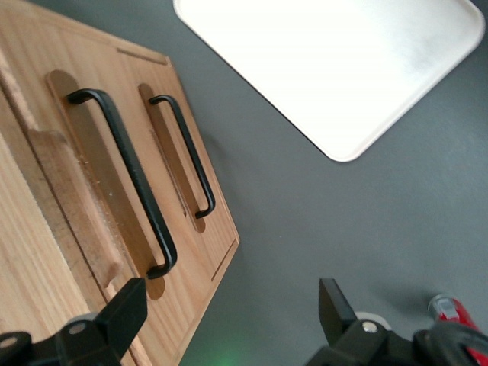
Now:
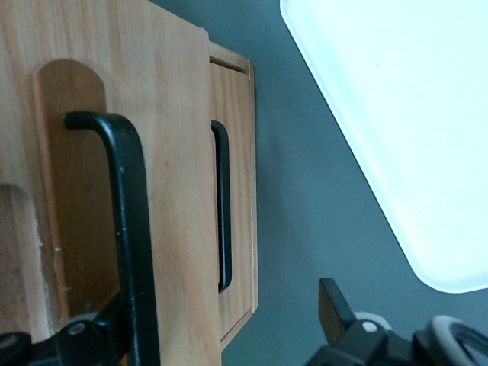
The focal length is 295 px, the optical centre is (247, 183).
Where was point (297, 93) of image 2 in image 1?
[210, 69]
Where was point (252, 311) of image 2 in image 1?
[237, 242]
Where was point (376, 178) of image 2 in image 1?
[283, 107]
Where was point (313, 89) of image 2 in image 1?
[220, 62]
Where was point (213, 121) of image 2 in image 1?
[164, 95]
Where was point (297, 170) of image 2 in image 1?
[230, 123]
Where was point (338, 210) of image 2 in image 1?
[267, 139]
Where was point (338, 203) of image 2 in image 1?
[266, 134]
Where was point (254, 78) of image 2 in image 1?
[175, 69]
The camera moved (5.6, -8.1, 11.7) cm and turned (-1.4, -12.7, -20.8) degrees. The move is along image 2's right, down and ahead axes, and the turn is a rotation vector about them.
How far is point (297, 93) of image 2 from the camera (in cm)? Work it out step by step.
Match in image 1: (210, 69)
Lens distortion: small
Corrected for the turn = (210, 69) rotated by (1.4, 12.7, 20.8) degrees = (319, 65)
Shift in y = 65 - 93 = -28 px
Pixels from centre = 65 - 183 = -118 px
Depth = (focal length · move down - pixels from centre · move ahead) / shift = (295 · (-8.1) - (-118) · 11.7) / (-28) = (-2389.5 - (-1380.6)) / (-28) = -1008.9 / (-28) = 36.0 cm
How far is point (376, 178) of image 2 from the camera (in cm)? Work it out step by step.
Match in image 1: (283, 107)
Lens distortion: small
Corrected for the turn = (283, 107) rotated by (1.4, 12.7, 20.8) degrees = (380, 126)
Shift in y = 126 - 178 = -52 px
Pixels from centre = 126 - 183 = -57 px
Depth = (focal length · move down - pixels from centre · move ahead) / shift = (295 · (-8.1) - (-57) · 11.7) / (-52) = (-2389.5 - (-666.9)) / (-52) = -1722.6 / (-52) = 33.1 cm
